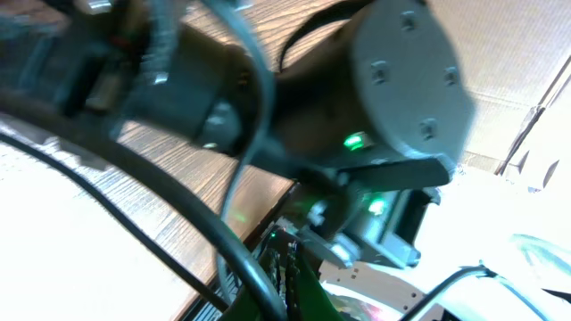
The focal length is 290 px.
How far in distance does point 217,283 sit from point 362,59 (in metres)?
0.47

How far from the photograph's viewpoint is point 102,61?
0.339 feet

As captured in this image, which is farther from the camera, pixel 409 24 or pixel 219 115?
pixel 219 115

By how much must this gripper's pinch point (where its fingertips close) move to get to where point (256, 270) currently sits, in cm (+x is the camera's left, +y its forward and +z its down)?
(0.5, -3.4, -1.1)

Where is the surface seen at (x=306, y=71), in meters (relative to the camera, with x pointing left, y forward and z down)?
(-0.008, 0.115, -0.035)

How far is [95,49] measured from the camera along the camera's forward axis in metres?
0.10

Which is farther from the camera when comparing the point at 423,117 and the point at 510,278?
the point at 510,278

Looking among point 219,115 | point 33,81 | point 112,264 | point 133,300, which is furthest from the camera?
point 133,300

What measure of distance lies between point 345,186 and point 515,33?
73.2cm

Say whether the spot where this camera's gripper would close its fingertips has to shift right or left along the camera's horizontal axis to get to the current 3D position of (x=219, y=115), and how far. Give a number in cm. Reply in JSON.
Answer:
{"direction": "left", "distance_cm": 3.1}

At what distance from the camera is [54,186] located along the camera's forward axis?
0.690 feet

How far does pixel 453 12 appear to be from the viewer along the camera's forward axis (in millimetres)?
676

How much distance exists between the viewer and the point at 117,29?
0.346ft

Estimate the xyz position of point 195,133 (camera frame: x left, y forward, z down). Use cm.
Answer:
(4.3, 13.9, -1.3)

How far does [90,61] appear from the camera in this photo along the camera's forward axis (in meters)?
0.10

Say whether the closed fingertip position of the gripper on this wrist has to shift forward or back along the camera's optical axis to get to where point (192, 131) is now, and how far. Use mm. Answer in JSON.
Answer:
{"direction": "forward", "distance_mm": 42}

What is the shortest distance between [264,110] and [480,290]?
8.33 inches

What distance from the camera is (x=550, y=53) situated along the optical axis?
2.032ft

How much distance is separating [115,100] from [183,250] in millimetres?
315

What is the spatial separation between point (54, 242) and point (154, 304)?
0.604 feet

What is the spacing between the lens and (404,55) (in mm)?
93

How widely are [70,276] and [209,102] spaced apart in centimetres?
22.9

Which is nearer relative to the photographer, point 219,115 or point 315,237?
point 219,115

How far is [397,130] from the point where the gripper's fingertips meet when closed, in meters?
0.06

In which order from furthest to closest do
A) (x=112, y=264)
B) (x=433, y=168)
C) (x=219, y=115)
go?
1. (x=112, y=264)
2. (x=219, y=115)
3. (x=433, y=168)

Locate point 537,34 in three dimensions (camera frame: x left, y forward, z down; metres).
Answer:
(-0.539, 0.616, -0.273)

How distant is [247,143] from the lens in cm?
14.8
